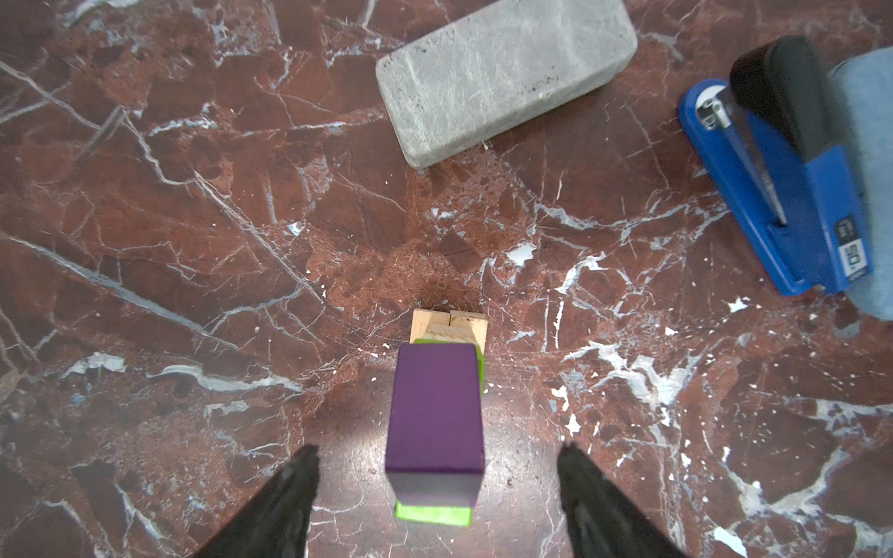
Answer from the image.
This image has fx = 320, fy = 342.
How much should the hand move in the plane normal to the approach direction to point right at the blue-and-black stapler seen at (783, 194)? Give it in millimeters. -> Right by 219 mm, up by 45 mm
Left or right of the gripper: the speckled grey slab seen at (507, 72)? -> Right
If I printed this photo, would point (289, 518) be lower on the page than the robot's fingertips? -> Yes
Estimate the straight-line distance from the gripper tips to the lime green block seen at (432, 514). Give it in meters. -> 0.04 m
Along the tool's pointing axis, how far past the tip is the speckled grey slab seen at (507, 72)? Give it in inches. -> 7 in
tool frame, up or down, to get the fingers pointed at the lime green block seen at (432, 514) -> Down
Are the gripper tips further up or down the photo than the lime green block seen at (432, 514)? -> Up
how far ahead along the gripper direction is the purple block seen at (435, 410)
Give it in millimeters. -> 11 mm
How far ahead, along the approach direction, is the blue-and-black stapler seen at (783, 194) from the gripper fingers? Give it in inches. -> 5 in
